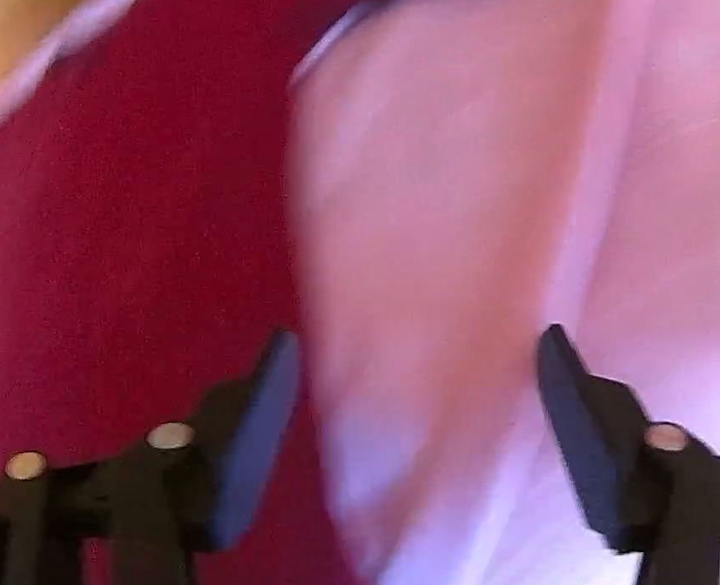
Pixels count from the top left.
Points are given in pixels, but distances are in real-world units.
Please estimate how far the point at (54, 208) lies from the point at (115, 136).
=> 3.0 in
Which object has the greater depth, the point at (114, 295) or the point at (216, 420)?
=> The point at (114, 295)
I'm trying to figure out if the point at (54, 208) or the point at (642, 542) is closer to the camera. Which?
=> The point at (642, 542)
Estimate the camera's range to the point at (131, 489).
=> 2.9 in
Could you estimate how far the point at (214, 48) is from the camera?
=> 12.2 in
